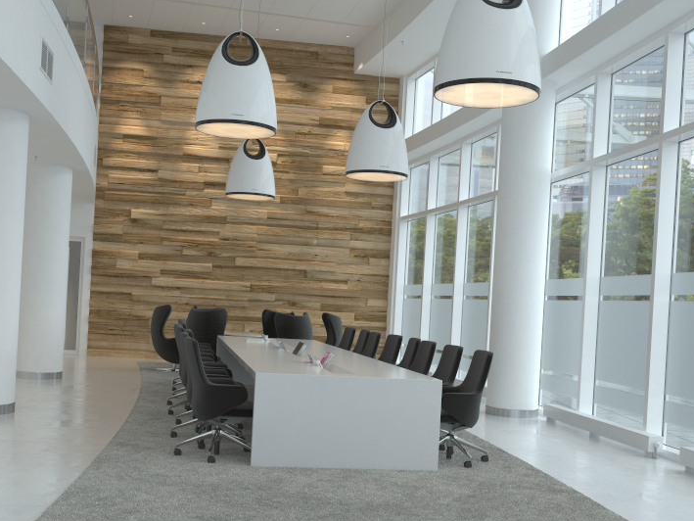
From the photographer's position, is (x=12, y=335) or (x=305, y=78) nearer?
(x=12, y=335)

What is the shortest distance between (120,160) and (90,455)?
11.7m

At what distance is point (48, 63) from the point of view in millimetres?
8663

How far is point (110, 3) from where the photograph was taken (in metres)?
16.4

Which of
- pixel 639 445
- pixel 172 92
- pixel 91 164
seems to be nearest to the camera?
pixel 639 445

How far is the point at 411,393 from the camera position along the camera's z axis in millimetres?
6888

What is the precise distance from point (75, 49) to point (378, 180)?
4.38 m

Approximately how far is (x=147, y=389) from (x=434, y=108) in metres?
8.19

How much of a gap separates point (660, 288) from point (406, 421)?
348 centimetres

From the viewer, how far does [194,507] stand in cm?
519

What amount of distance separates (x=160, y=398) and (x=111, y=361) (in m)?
5.83

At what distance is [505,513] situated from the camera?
555 cm

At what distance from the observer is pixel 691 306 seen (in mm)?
8445

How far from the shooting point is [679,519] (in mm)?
5752

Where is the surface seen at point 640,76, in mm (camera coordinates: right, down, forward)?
(3241, -2020, 9856)

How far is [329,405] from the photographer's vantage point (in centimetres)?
676

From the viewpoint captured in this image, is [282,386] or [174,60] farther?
[174,60]

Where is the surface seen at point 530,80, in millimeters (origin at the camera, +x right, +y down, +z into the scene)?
(1437, -1408, 6982)

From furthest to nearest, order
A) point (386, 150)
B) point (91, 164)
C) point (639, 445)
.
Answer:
point (91, 164)
point (386, 150)
point (639, 445)

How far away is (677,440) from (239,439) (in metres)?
4.33

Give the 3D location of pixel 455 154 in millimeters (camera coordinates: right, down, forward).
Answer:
(1959, -1911, 15923)

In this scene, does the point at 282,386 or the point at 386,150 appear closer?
the point at 282,386

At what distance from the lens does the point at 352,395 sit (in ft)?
22.3
